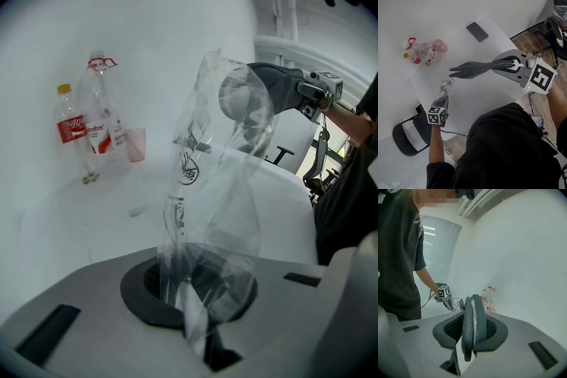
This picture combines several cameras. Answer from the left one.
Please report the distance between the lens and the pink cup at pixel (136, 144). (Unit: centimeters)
31.6 centimeters

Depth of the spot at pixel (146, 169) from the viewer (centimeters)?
31.0 centimeters

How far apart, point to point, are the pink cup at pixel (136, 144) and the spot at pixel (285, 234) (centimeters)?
44.7 centimeters

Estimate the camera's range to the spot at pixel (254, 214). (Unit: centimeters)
20.6 centimeters

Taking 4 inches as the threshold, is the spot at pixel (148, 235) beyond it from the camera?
Yes

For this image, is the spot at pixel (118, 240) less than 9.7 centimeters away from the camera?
No

